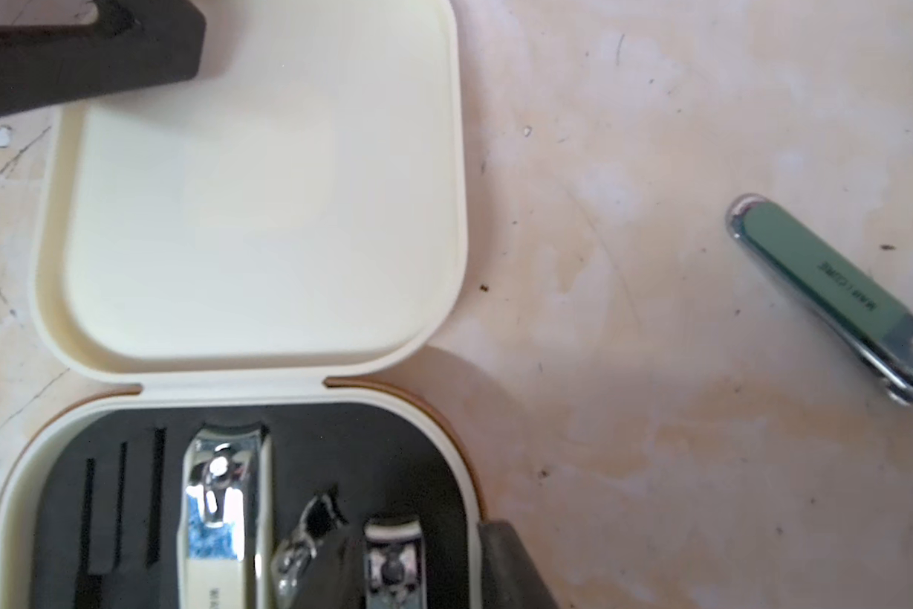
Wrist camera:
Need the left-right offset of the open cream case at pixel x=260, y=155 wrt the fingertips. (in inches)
Left: 1.7 in.
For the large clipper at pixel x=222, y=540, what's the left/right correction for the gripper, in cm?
Left: 4.1 cm.
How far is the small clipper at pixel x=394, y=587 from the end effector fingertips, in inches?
Roughly 0.6 in.
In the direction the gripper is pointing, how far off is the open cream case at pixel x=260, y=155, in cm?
Roughly 7.6 cm.
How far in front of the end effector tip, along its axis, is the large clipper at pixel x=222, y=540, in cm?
Roughly 1.1 cm.
